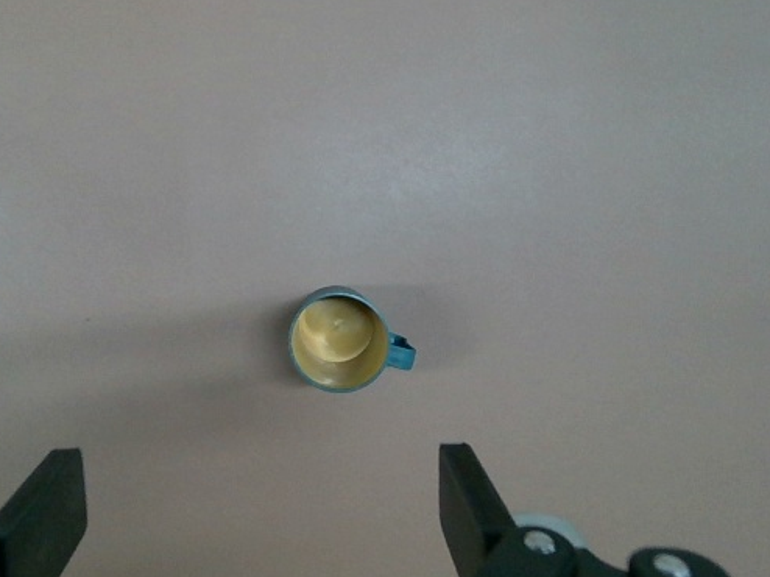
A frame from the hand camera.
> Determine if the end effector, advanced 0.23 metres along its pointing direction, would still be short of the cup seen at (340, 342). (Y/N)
Y.
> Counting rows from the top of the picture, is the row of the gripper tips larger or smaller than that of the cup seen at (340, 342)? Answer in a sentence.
The row number is larger for the gripper tips.
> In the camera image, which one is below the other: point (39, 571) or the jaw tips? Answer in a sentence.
In the camera image, point (39, 571) is below the jaw tips.
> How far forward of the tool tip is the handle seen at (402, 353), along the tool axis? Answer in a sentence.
The along-axis distance from the fingertips to the handle seen at (402, 353) works out to 32.8 centimetres.
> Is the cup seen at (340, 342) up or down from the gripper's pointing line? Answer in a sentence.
In the gripper's frame, the vertical direction toward the cup seen at (340, 342) is down.
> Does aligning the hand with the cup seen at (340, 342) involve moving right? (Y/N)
Y.
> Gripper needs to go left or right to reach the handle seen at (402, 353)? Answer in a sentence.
To center on the handle seen at (402, 353), the arm must translate right.
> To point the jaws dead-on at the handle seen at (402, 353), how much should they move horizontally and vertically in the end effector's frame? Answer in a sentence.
In the gripper's frame, pointing the fingers straight at the handle seen at (402, 353) calls for a shift of 9.5 centimetres right and 7.7 centimetres down.
